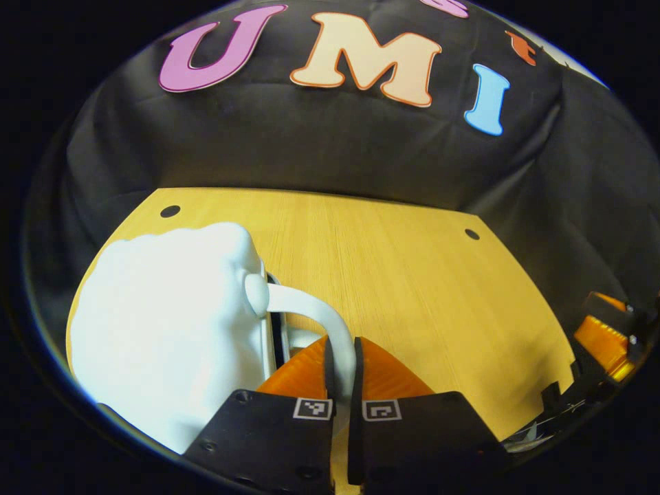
Q: Tell me the distance from the viewpoint to point [276, 383]. No need to be exact.
A: 0.08 m.
Q: Let me know the depth of point [287, 209]. No need to be exact.
A: 0.51 m.
Q: Depth order question: does point [334, 190] come after point [370, 143] going away from the camera?
A: Yes.
Q: Looking at this photo, what's the depth of point [510, 263]? No need to be exact.
A: 0.49 m.
Q: How far do you reckon point [276, 383] is from point [328, 133]? No need to be exact.
A: 0.53 m.
Q: Work out how far point [246, 394] is from the camera's viewpoint. No need to be exact.
A: 0.07 m.
Q: Does the gap between the lens and point [328, 133] exceed 0.2 m?
A: Yes.
